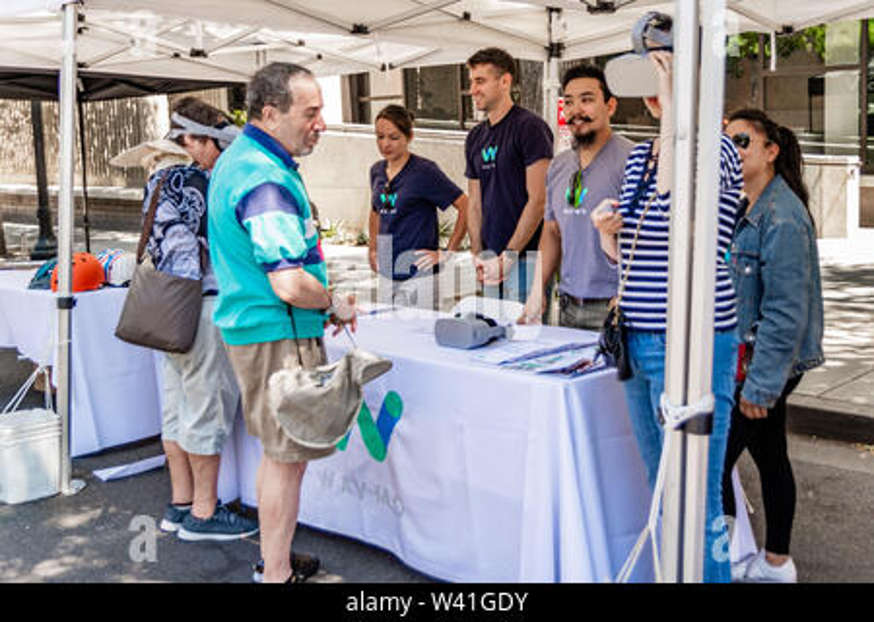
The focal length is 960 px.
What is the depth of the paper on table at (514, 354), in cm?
350.4
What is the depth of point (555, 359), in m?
3.25
